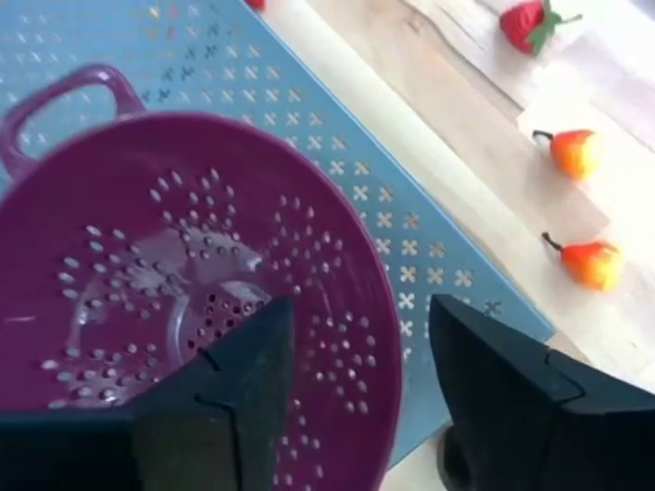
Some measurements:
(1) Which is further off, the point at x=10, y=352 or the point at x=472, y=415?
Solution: The point at x=10, y=352.
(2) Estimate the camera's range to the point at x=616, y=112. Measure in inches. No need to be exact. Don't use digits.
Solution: Twelve inches.
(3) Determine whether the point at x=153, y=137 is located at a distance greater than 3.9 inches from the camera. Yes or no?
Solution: Yes.
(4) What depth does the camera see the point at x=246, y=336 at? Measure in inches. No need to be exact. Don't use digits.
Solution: Three inches.
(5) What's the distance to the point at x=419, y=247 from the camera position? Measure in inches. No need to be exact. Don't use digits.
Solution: Seven inches.
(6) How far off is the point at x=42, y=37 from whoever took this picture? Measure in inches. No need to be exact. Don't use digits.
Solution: Ten inches.
